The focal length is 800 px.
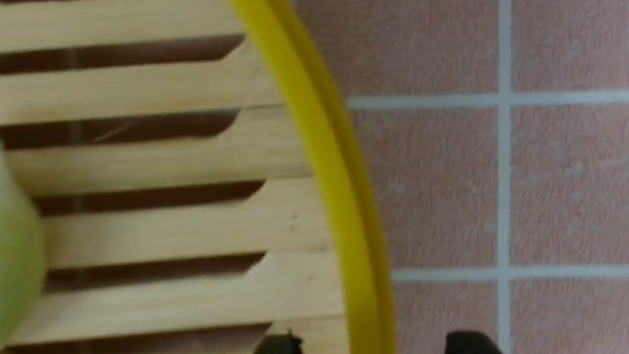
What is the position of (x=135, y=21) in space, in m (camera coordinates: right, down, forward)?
(-0.035, -0.031, 0.162)

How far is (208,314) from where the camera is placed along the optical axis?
16.4cm

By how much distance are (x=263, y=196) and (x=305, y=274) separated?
1.8 cm

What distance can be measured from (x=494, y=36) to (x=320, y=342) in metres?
0.075

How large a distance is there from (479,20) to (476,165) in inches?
1.24

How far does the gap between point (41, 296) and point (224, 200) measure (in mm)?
41

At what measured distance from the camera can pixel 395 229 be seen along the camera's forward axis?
178 mm

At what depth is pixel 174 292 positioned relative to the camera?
6.48 inches

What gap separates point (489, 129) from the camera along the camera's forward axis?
0.575ft

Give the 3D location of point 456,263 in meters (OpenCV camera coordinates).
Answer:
(0.032, 0.019, 0.179)

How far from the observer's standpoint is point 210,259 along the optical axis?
0.167 metres

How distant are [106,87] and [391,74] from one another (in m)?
0.060

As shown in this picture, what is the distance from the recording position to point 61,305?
16.5 cm

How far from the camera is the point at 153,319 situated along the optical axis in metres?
0.164

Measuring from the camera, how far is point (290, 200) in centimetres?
16.2

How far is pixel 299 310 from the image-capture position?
0.163m

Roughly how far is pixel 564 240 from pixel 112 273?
0.322 ft

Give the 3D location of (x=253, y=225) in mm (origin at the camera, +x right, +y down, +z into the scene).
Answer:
(-12, 10, 163)
